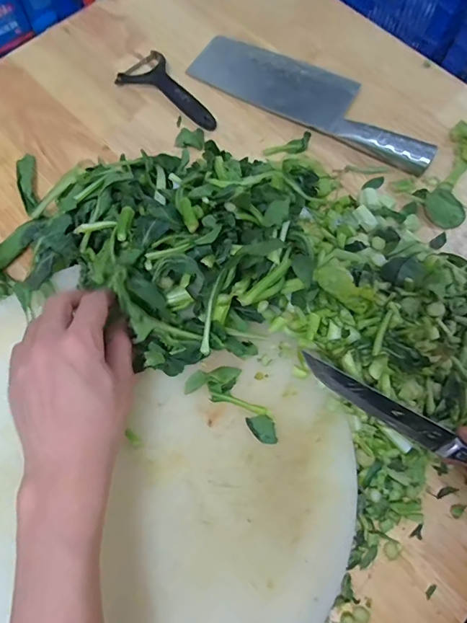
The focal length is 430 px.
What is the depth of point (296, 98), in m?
0.509
